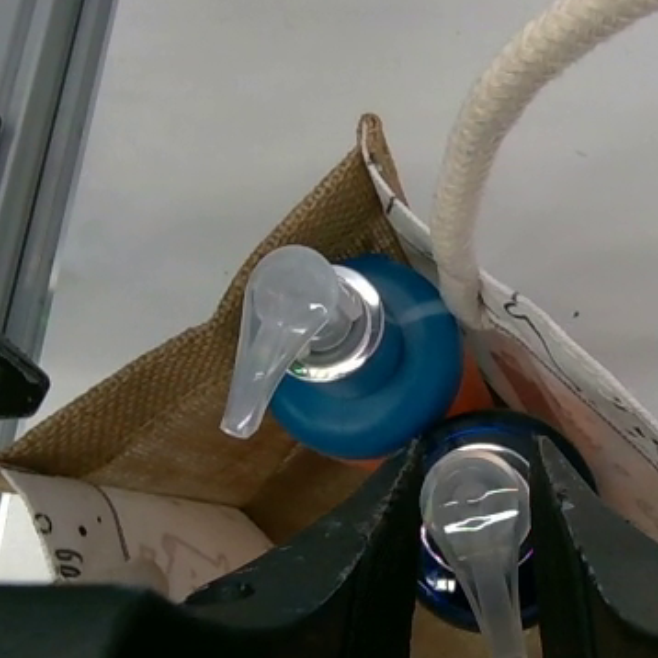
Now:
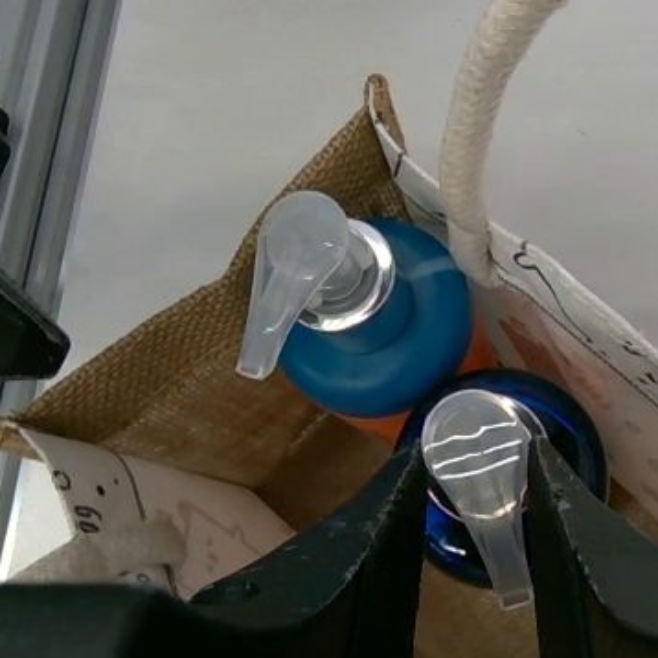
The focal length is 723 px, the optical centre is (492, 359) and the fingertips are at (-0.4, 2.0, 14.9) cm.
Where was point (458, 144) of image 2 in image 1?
[449, 201]
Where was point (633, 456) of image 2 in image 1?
[622, 494]
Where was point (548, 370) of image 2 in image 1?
[539, 405]
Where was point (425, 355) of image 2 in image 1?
[415, 399]
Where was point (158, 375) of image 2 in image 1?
[144, 412]
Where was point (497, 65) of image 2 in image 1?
[489, 130]
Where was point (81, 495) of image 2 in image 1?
[63, 537]
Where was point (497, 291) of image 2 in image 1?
[487, 332]
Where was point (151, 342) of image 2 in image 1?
[137, 382]
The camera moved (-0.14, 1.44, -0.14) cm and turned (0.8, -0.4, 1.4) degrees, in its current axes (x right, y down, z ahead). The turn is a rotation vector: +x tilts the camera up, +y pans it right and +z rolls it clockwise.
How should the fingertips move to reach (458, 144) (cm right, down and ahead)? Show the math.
Same point in image 1: (449, 201)
Lens distortion: small
Corrected for the turn = (449, 201) rotated by (-0.8, 0.4, -1.4) degrees = (450, 213)
Disparity in y = 213 − 144 = 69 px
Pixels from centre = 213 − 359 = -146 px
Depth = (focal length × move down − pixels from centre × move ahead) / disparity = (723 × 1.44 − (-146) × (-0.14)) / 69 = (1041.12 − 20.44) / 69 = 1020.68 / 69 = 14.8 cm
Right of the camera = (x − centre x) × depth / focal length = (458 − 492) × 14.8 / 723 = -0.7 cm
Down from the camera = (y − centre y) × depth / focal length = (144 − 359) × 14.8 / 723 = -4.4 cm
Offset = (right, down, depth) − fingertips = (-0.7, -4.4, 14.8) − (-0.4, 2.0, 14.9) = (-0.3, -6.4, -0.1) cm
Between the fingers? no
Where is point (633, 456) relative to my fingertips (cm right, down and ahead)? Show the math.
Same point in image 1: (622, 494)
Lens distortion: small
Corrected for the turn = (622, 494) rotated by (-0.8, 0.4, -1.4) degrees = (631, 501)
Disparity in y = 501 − 456 = 45 px
Pixels from centre = 501 − 359 = 142 px
Depth = (focal length × move down − pixels from centre × move ahead) / disparity = (723 × 1.44 − 142 × (-0.14)) / 45 = (1041.12 − (-19.88)) / 45 = 1061 / 45 = 23.6 cm
Right of the camera = (x − centre x) × depth / focal length = (633 − 492) × 23.6 / 723 = 4.6 cm
Down from the camera = (y − centre y) × depth / focal length = (456 − 359) × 23.6 / 723 = 3.2 cm
Offset = (right, down, depth) − fingertips = (4.6, 3.2, 23.6) − (-0.4, 2.0, 14.9) = (5.0, 1.2, 8.7) cm
Between the fingers? no
